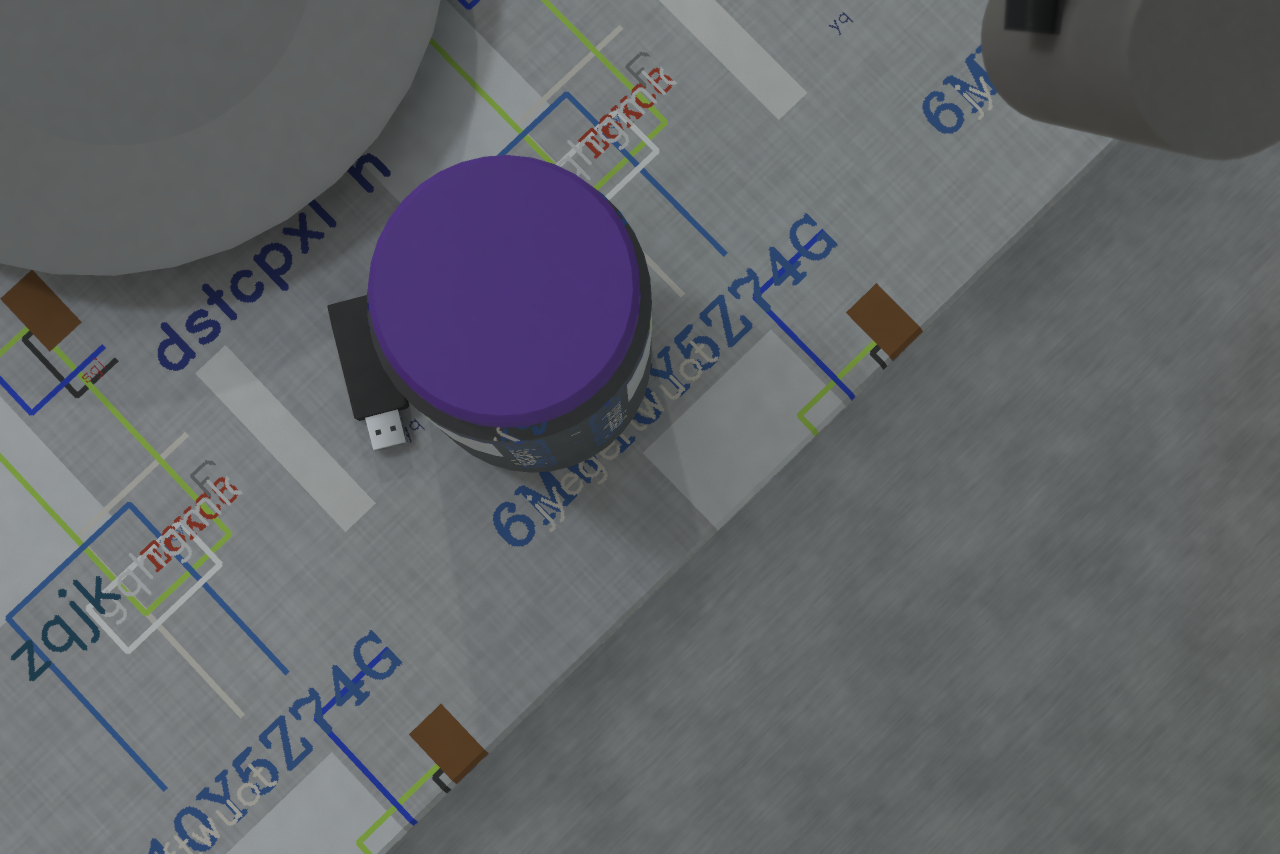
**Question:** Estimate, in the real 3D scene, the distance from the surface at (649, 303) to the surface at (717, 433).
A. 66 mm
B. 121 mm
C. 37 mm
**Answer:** B

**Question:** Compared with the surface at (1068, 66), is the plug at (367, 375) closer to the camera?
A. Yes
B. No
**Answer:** B

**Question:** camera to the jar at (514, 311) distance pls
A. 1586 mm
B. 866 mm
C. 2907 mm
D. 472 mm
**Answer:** D

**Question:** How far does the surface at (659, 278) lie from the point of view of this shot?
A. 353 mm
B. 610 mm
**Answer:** B

